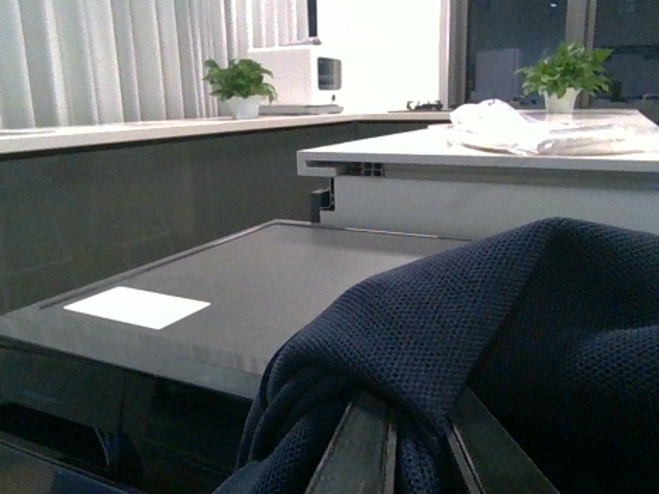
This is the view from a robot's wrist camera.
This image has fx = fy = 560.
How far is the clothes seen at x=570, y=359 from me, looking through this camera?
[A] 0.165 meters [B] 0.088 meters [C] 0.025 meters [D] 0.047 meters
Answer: B
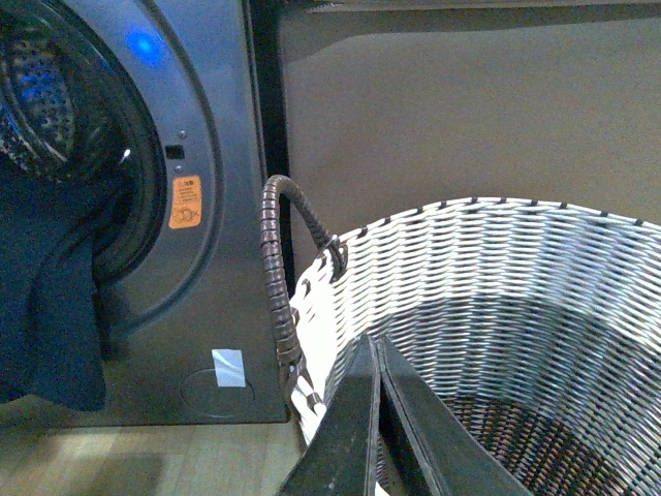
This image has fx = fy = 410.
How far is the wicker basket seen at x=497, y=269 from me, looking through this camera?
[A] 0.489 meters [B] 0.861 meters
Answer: A
